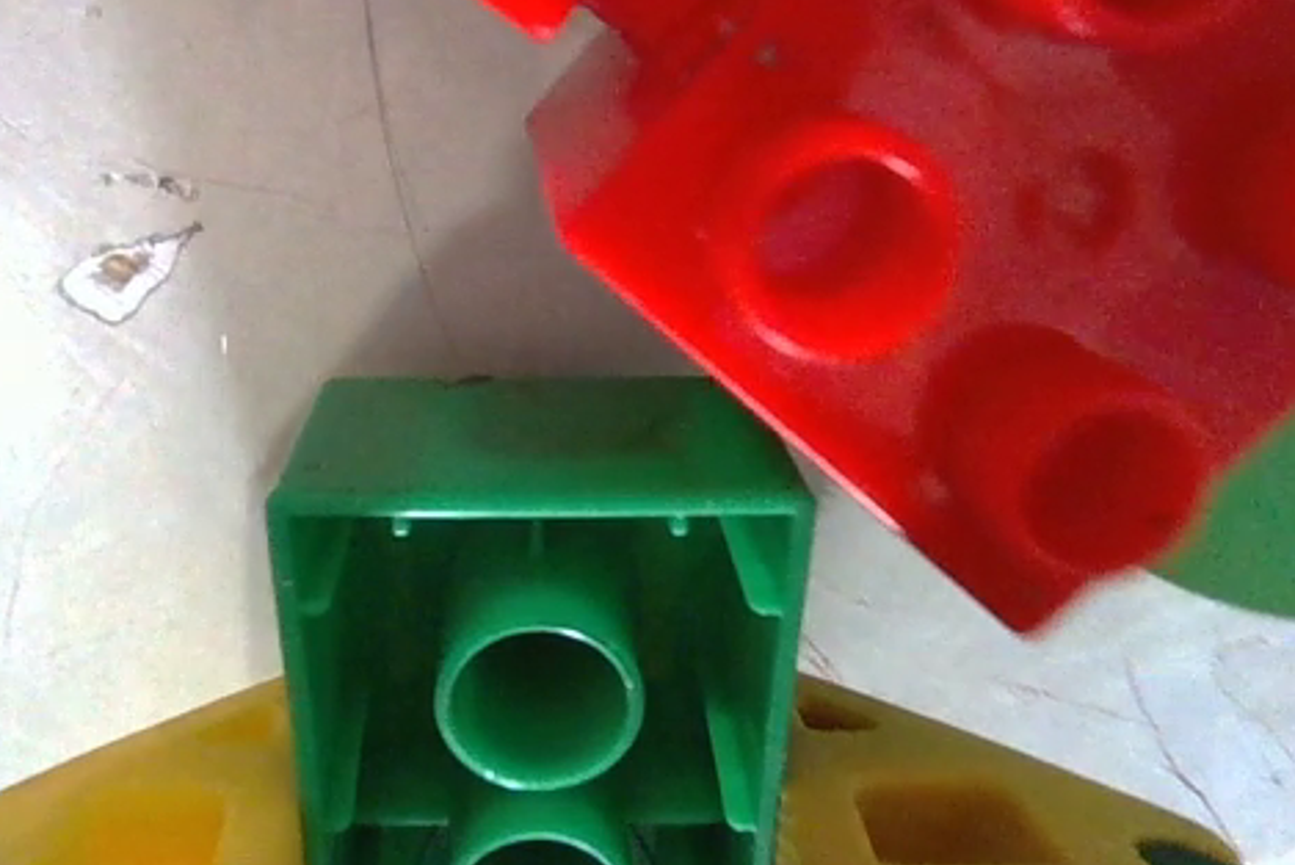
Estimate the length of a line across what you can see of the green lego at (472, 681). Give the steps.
True size ~ 3.1 cm
Edge pixels: (288, 681), (793, 681)
Apparent size = 793 - 288 = 505 px
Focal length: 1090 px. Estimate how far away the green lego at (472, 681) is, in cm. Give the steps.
Distance from the camera = focal length * true size / apparent size = 1090 * 3.1 / 505 = 6.7 cm
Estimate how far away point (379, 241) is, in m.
0.084
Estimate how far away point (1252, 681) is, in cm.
10.0
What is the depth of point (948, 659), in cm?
9.8
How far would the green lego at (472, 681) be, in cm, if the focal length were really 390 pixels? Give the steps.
Distance from the camera = focal length * true size / apparent size = 390 * 3.1 / 505 = 2.4 cm
